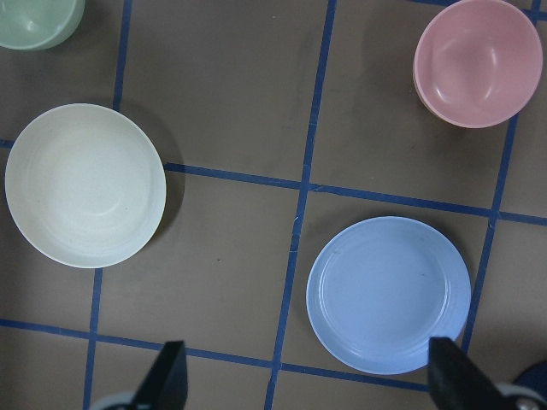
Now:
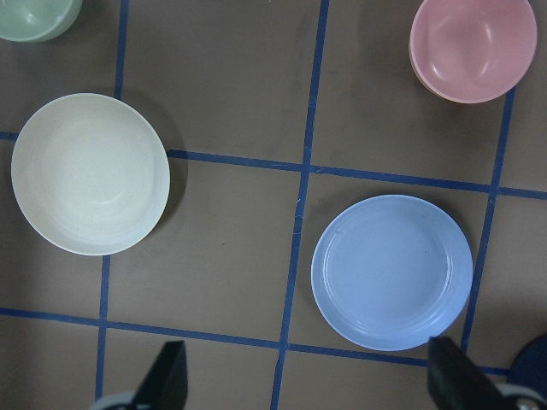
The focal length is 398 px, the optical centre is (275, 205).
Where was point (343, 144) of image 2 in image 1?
[343, 163]
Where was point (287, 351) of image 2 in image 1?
[280, 371]
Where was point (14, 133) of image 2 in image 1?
[10, 141]
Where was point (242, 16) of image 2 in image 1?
[245, 31]
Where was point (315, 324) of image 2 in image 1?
[309, 344]
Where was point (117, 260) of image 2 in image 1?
[110, 274]
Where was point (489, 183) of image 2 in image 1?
[489, 207]
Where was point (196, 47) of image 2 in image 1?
[197, 60]
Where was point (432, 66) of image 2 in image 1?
[436, 88]
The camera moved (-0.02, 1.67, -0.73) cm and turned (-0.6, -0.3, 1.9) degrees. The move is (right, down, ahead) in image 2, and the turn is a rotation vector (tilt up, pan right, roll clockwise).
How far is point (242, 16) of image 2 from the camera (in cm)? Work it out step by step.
In image 1: (245, 31)
Lens distortion: small
With the camera's turn undone = (245, 31) rotated by (0.6, 0.3, -1.9) degrees = (241, 27)
Shift in y = 27 − 16 = 11 px
Pixels from centre = 27 − 205 = -178 px
Depth = (focal length × move down − pixels from centre × move ahead) ÷ shift = (398 × 1.67 − (-178) × (-0.73)) ÷ 11 = (664.66 − 129.94) ÷ 11 = 534.72 ÷ 11 = 48.6 cm
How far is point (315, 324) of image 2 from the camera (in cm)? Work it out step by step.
In image 1: (309, 344)
Lens distortion: small
With the camera's turn undone = (309, 344) rotated by (0.6, 0.3, -1.9) degrees = (315, 338)
Shift in y = 338 − 324 = 14 px
Pixels from centre = 338 − 205 = 133 px
Depth = (focal length × move down − pixels from centre × move ahead) ÷ shift = (398 × 1.67 − 133 × (-0.73)) ÷ 14 = (664.66 − (-97.09)) ÷ 14 = 761.75 ÷ 14 = 54.4 cm
